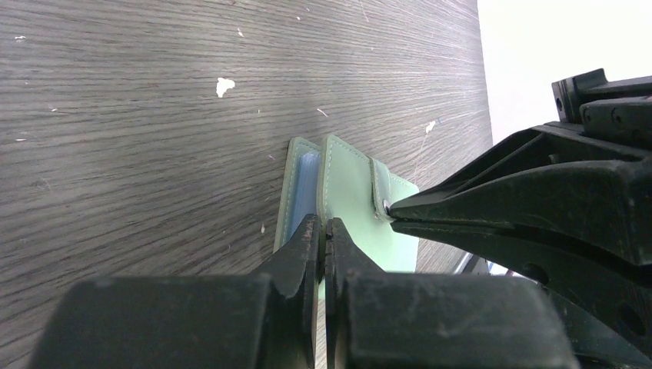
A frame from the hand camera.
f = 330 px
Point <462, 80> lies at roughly 0.418 m from the camera.
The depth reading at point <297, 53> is 0.174 m.
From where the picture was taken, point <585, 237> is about 0.087 m away.
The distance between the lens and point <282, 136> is 0.162 m.
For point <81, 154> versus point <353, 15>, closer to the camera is point <81, 154>.
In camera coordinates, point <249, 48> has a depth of 0.148 m.
